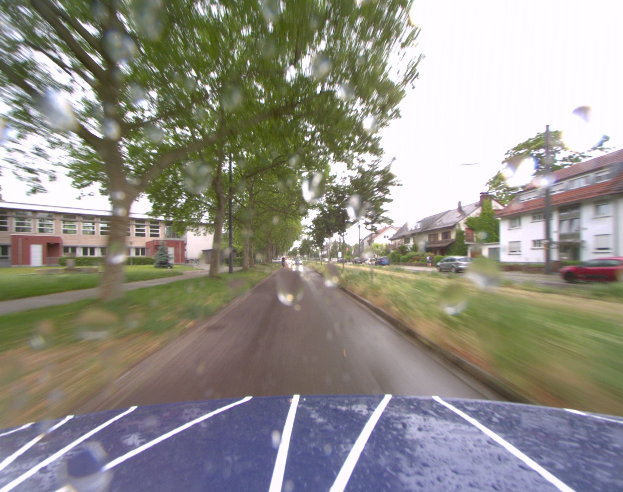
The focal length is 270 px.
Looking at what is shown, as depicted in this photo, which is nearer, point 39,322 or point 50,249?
point 39,322

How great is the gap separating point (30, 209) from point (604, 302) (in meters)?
56.9

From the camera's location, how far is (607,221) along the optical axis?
75.6 feet

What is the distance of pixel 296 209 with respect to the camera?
99.1 ft

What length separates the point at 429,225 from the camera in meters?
53.4

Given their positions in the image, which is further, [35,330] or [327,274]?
[327,274]

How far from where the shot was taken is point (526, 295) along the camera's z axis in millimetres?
11607

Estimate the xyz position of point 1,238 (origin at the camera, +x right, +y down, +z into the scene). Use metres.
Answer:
(-42.31, -1.06, 34.77)

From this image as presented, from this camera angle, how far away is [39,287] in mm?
10594

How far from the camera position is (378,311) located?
744 cm

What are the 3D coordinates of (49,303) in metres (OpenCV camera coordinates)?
(-8.96, 1.95, 8.68)

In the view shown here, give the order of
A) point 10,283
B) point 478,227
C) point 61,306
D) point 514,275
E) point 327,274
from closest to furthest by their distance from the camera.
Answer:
point 61,306
point 10,283
point 327,274
point 514,275
point 478,227

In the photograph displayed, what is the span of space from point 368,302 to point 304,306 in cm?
221

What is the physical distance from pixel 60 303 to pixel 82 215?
42.7 metres

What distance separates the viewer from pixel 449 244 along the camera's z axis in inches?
1779

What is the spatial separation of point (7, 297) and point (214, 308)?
23.8 feet

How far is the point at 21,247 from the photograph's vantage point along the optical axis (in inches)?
1209

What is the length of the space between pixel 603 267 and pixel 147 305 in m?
21.0

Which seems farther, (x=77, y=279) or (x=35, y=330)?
(x=77, y=279)

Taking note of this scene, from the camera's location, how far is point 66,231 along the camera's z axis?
45.6 m

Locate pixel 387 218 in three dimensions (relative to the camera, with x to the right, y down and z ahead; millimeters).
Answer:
(3026, -1101, 11271)

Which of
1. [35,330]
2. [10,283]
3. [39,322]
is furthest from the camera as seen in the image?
[10,283]

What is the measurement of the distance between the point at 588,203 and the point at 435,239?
25043 millimetres
